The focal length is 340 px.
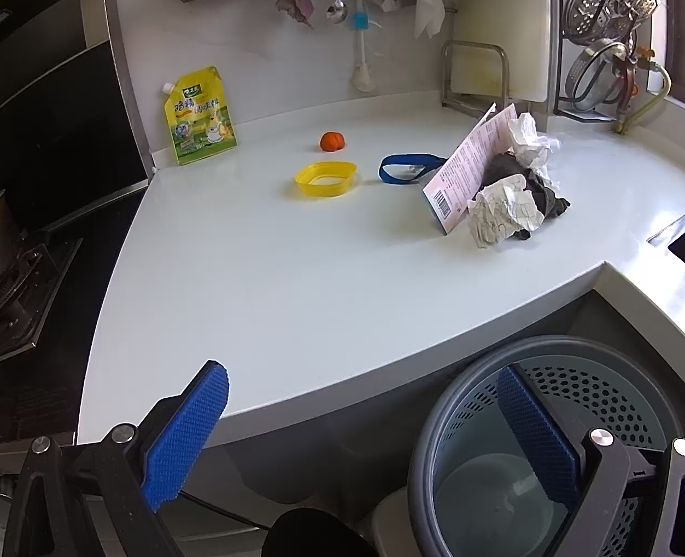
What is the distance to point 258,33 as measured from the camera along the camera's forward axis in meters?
0.51

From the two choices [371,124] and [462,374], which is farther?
[371,124]

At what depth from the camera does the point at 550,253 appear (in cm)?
27.2

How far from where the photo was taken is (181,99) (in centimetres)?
53.1

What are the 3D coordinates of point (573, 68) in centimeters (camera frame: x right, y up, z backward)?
(42.0, 38.7, -41.6)

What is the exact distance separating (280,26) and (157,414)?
0.69m

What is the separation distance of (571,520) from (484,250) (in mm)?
269

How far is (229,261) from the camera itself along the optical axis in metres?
0.32

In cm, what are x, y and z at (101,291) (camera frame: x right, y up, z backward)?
(-27.3, -1.7, -30.8)

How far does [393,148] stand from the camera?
1.634ft

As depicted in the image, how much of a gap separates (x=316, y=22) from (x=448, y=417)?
2.289 feet

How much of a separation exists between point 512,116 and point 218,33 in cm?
54.8

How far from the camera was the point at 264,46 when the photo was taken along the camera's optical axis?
1.745ft

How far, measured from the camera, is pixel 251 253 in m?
0.32

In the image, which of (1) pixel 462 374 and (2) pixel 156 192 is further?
(2) pixel 156 192

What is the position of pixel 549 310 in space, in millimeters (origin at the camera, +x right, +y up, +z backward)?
(186, -30, -260)

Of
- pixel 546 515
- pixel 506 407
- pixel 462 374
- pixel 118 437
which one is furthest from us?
pixel 546 515

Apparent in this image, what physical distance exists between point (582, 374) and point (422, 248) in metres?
0.22

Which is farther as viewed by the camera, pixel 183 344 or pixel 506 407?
pixel 183 344

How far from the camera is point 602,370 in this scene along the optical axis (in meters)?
0.26

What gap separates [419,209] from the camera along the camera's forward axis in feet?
1.15

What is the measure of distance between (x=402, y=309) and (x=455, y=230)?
0.12 metres

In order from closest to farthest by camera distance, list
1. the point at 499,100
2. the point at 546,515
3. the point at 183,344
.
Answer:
1. the point at 183,344
2. the point at 546,515
3. the point at 499,100
